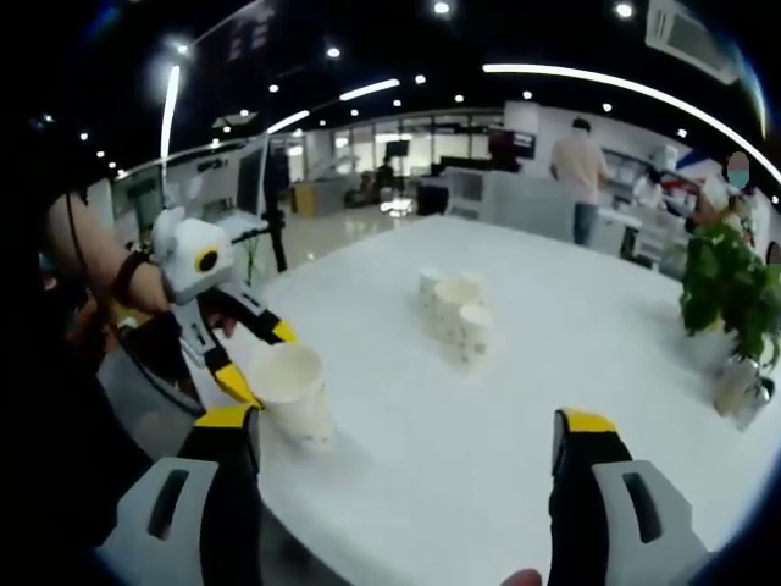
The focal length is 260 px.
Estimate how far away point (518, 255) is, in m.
0.775
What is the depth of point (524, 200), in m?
1.040
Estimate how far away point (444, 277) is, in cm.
44.0
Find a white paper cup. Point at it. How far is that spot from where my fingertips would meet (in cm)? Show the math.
Where the fingertips would meet: at (425, 403), depth ~ 12.8 cm
White paper cup: at (476, 320), depth ~ 32.5 cm
Ahead = object depth - fingertip depth = 32.5 - 12.8 = 19.7 cm
Right of the fingertips ~ 8.2 cm
Down from the fingertips ~ -2.6 cm
Total distance = sqrt(ahead**2 + right**2 + down**2) = sqrt(19.7**2 + 8.2**2 + (-2.6)**2) = 21.5 cm
